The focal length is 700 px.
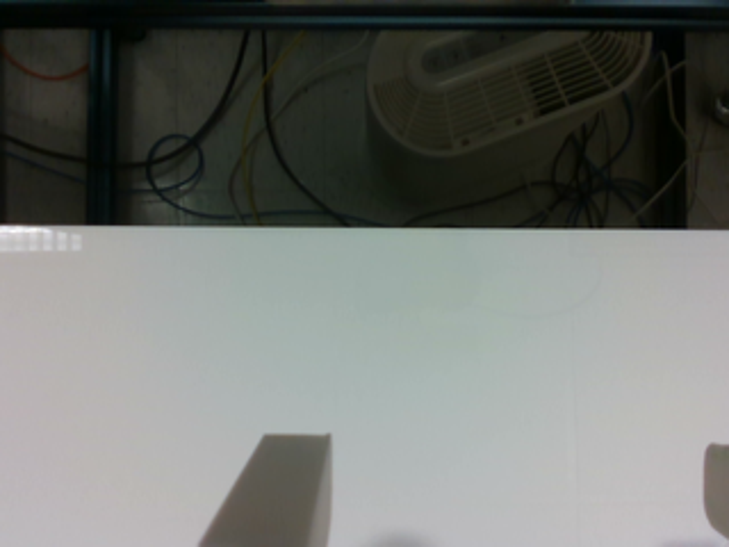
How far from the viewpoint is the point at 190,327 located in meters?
0.453

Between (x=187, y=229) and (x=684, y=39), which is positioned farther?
(x=684, y=39)

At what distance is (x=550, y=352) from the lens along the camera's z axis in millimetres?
450

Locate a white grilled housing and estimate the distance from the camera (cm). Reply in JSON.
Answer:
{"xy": [513, 92], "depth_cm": 97.6}

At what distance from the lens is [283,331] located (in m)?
0.452

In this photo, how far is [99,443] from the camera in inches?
17.78

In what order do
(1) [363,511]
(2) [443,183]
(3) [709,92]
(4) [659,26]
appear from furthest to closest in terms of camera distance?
(3) [709,92], (2) [443,183], (4) [659,26], (1) [363,511]

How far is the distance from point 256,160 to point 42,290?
1008 millimetres

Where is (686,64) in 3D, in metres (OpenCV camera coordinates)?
(0.632, -0.409, 1.390)

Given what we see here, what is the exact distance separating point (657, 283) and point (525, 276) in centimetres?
8.4

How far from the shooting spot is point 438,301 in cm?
45.1

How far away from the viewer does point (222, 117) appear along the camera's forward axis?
4.729 ft

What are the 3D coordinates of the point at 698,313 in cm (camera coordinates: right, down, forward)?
(21.2, 2.6, 45.0)

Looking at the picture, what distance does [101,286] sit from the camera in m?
0.454

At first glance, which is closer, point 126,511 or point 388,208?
point 126,511

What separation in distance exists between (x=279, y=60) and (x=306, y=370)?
1108mm

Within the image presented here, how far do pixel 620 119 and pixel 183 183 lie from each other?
0.891 meters

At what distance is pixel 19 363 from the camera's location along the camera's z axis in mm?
454
